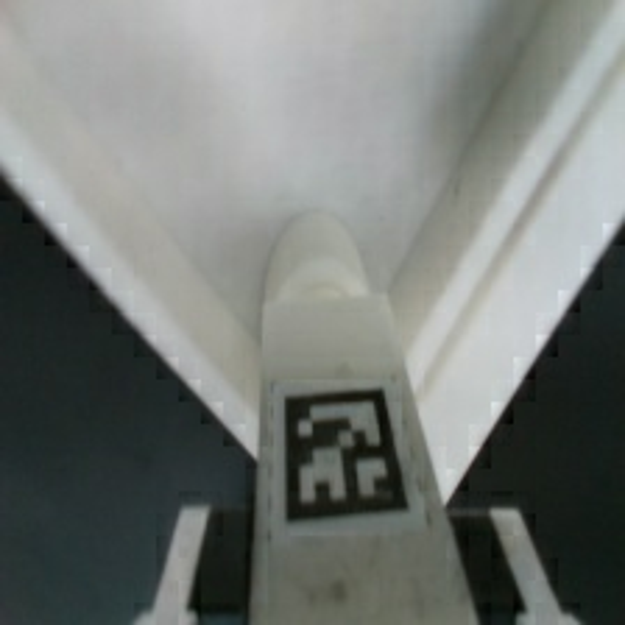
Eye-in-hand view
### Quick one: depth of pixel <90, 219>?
Approximately 12 centimeters.

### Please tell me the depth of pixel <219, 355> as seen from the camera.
Approximately 13 centimeters.

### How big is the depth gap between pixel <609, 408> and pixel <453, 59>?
Approximately 4 centimeters.

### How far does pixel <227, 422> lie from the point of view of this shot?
Approximately 12 centimeters.

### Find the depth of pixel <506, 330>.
Approximately 13 centimeters.

